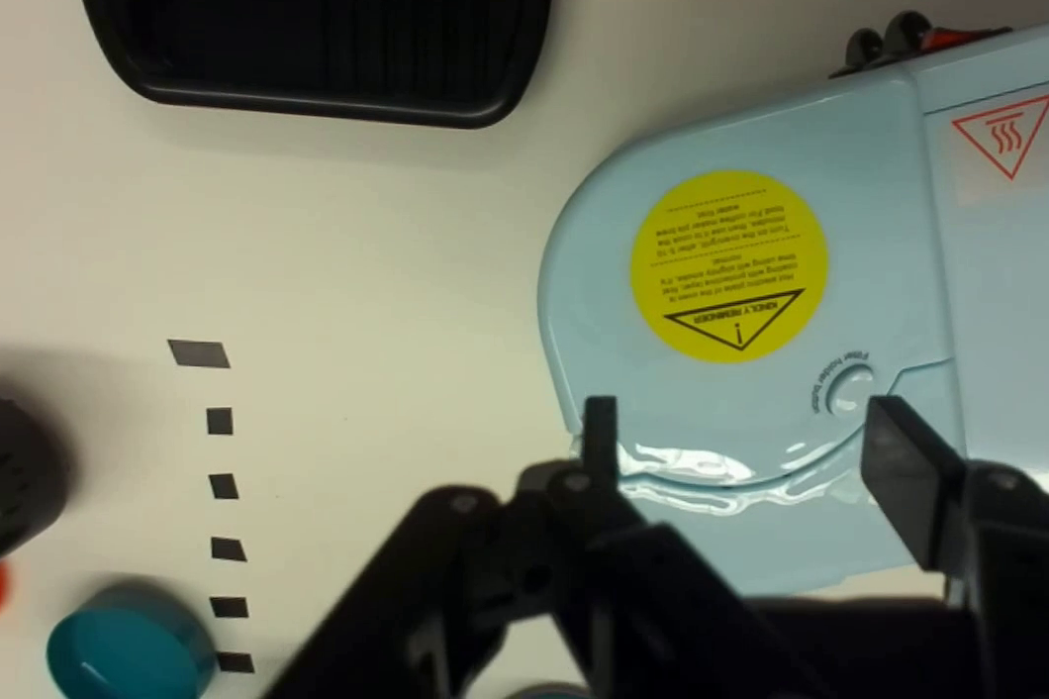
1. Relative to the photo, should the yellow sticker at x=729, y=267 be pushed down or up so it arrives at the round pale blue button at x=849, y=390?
down
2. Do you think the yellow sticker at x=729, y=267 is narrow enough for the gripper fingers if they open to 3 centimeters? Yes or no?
no
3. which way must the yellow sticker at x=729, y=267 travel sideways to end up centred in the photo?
left
